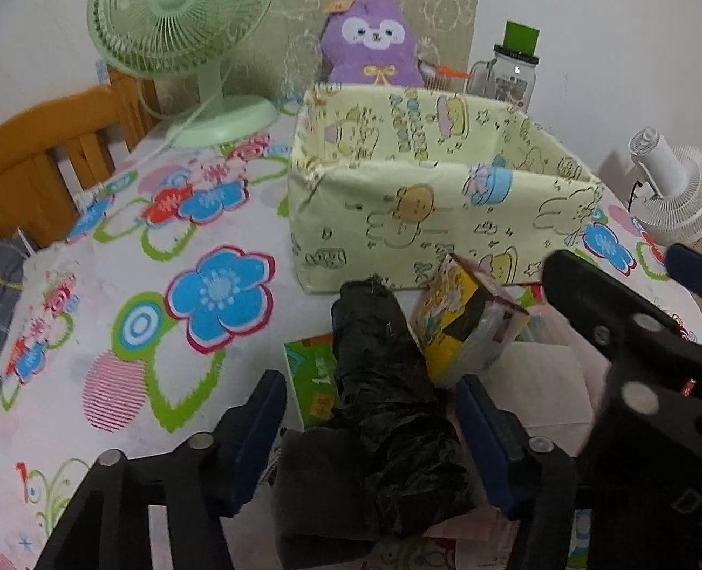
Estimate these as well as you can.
Q: State how much farther from the camera the purple plush owl at (370, 42) is than the pale yellow cartoon-print fabric box at (434, 194). In cm, please.
A: About 21.3 centimetres.
Q: Does the surface at (243, 515) appear closer to the camera than the surface at (239, 240) in this picture?
A: Yes.
Q: How far into the scene is the black crumpled roll at (393, 400), counting from the camera? In cm, please.
A: About 11.3 centimetres.
Q: Less than 10 centimetres from the camera: is that where the surface at (223, 269) is?
A: No.
